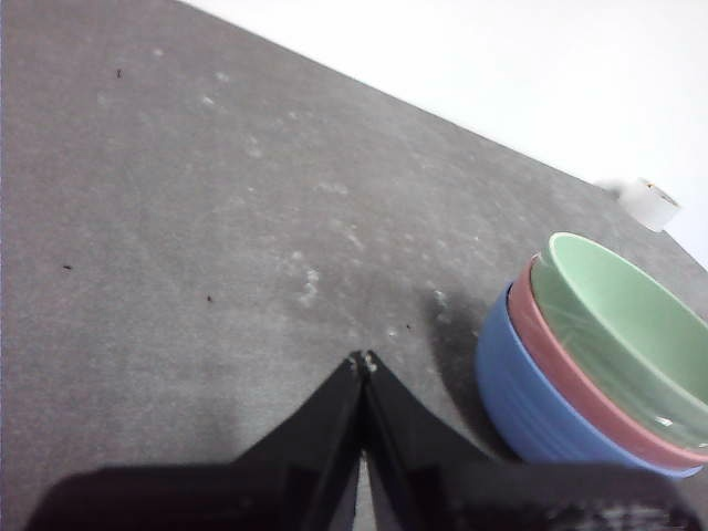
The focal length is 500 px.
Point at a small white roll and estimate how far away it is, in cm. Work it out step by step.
Location: (652, 201)
Endpoints: (627, 185), (669, 221)
Span in the image = sqrt((669 - 627)^2 + (221 - 185)^2) = 55 px
Actual span: about 11.2 cm
Depth = focal length * actual span / span in the image = 500 * 11.2 / 55 = 101.8 cm
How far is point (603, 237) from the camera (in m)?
0.817
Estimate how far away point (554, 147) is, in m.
1.003
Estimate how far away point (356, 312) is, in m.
0.352
